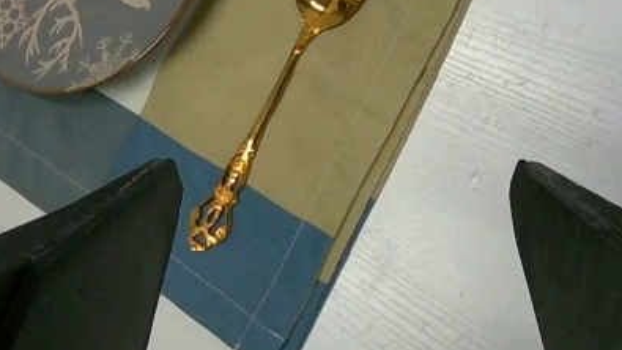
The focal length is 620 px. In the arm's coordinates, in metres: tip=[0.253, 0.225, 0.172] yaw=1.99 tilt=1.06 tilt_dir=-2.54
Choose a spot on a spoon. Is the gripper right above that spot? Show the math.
Spoon: pixel (317, 10)
Where the gripper would land: (453, 181)
Error right in the picture ≈ -0.066 m
Error up in the picture ≈ 0.090 m
Picture right, in the arm's axes = (cos(yaw), sin(yaw)) = (cos(1.99), sin(1.99)) = (-0.407, 0.913)
Picture up, in the arm's axes = (-sin(yaw), cos(yaw)) = (-0.913, -0.407)
Move = error right * picture right + error up * picture up = -0.066 * (-0.407, 0.913) + 0.090 * (-0.913, -0.407) = (-0.055, -0.097) m
New position = tip + move = (0.253, 0.225) + (-0.055, -0.097) = (0.198, 0.128) m
Length of the move = sqrt((-0.055)^2 + (-0.097)^2) = 0.112 m
Lined up (within 0.02 m)? 0.112 >= 0.02, so no
